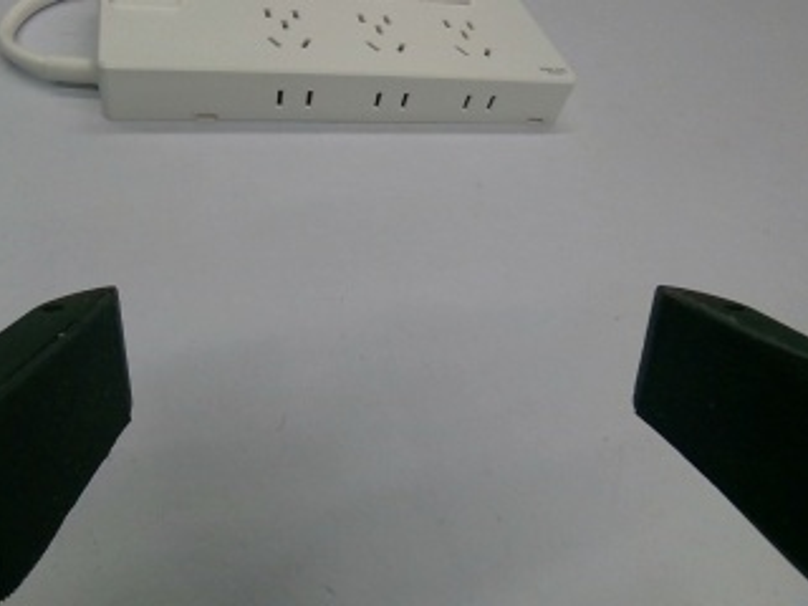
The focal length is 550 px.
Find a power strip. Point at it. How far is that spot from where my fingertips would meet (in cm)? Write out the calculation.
Where the fingertips would meet: at (394, 313), depth ≈ 11.2 cm
Power strip: at (326, 61), depth ≈ 23.1 cm
Ahead = object depth - fingertip depth = 23.1 - 11.2 = 11.9 cm
Right of the fingertips ≈ -1.8 cm
Down from the fingertips ≈ -10.4 cm
Total distance = √(ahead² + right² + down²) = √(11.9² + (-1.8)² + (-10.4)²) = 15.9 cm
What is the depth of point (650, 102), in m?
0.30
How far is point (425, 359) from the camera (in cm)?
18.3
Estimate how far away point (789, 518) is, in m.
0.07
